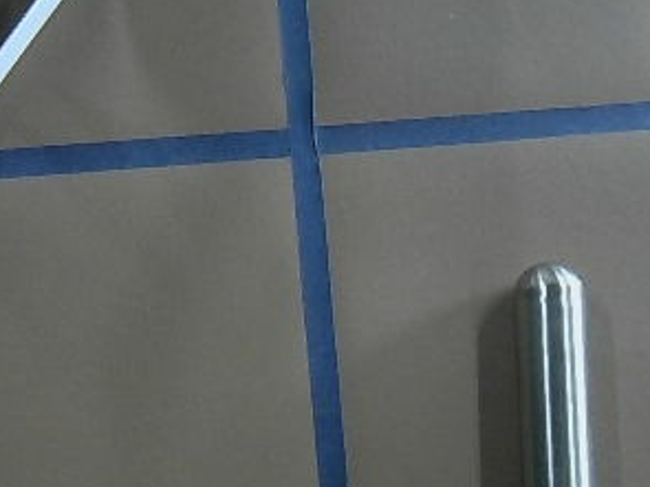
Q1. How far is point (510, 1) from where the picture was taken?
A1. 361 millimetres

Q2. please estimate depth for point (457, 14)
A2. 360 millimetres

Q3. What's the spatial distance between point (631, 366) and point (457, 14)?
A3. 136 millimetres

